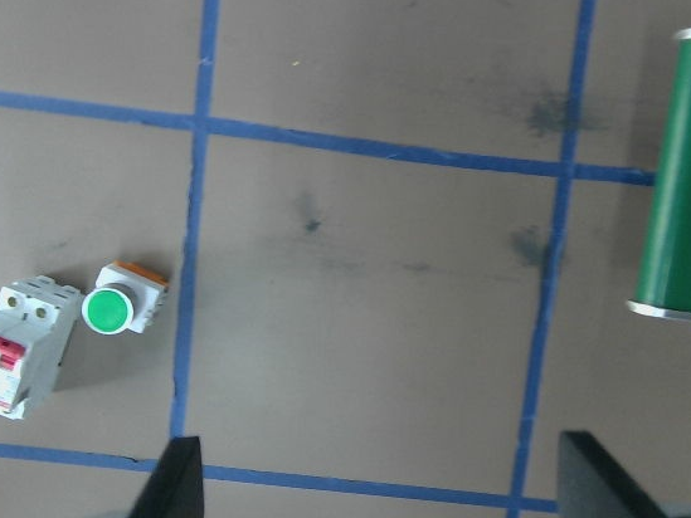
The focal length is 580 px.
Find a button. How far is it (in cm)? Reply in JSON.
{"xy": [110, 309], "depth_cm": 36.5}
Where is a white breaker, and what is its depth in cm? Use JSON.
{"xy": [5, 351], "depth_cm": 34.4}
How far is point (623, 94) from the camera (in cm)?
38.8
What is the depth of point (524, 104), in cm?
38.7
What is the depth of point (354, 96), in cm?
38.3
